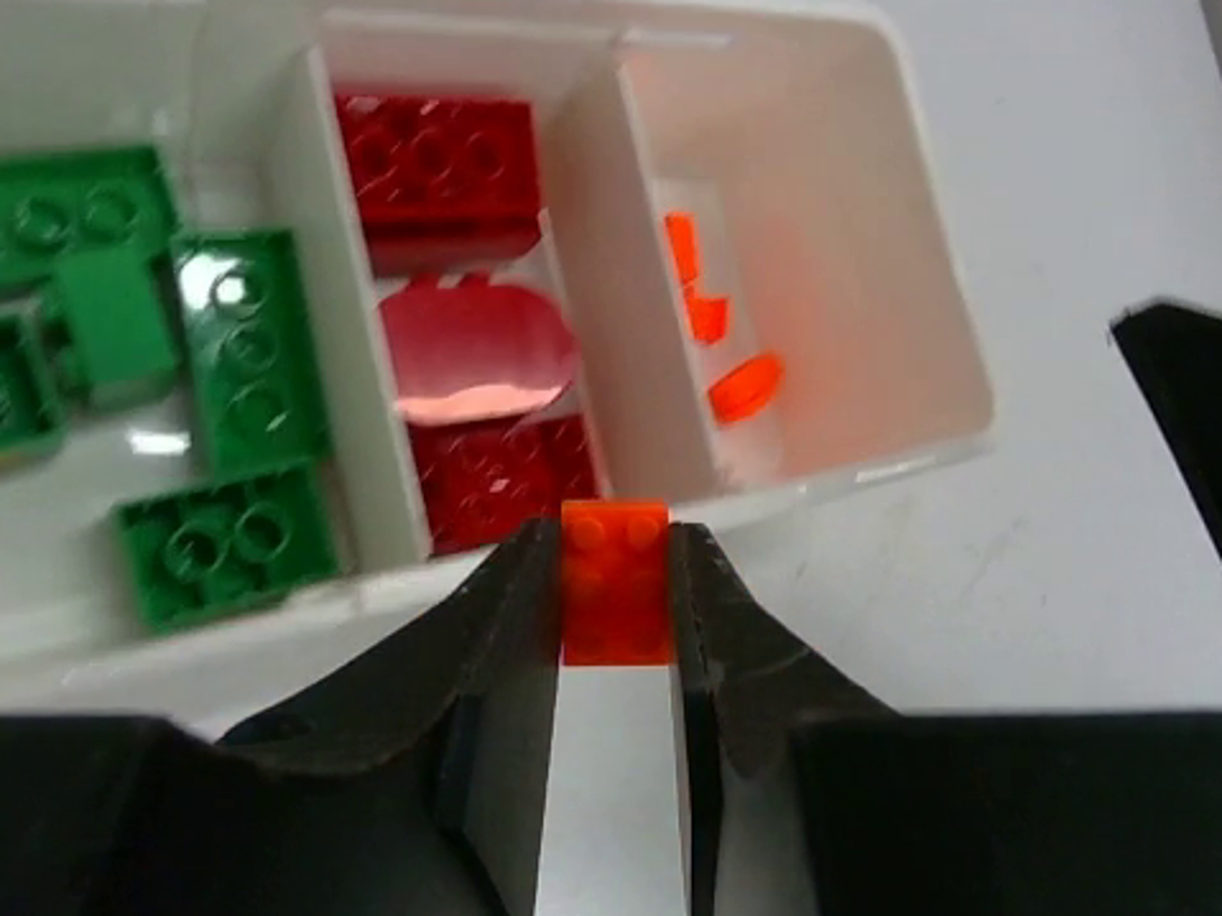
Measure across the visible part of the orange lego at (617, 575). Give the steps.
Physical size ≈ 2.3 cm
Opposite edges: (617, 503), (617, 664)
Size in pixels = 664 - 503 = 161 px
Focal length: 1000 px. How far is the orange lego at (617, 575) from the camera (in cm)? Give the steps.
Depth = focal length * physical size / size in pixels = 1000 * 2.3 / 161 = 14.3 cm
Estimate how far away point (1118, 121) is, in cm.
54.1
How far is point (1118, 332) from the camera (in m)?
0.209
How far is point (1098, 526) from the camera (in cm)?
46.2
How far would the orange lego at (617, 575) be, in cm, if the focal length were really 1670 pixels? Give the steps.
Depth = focal length * physical size / size in pixels = 1670 * 2.3 / 161 = 23.9 cm
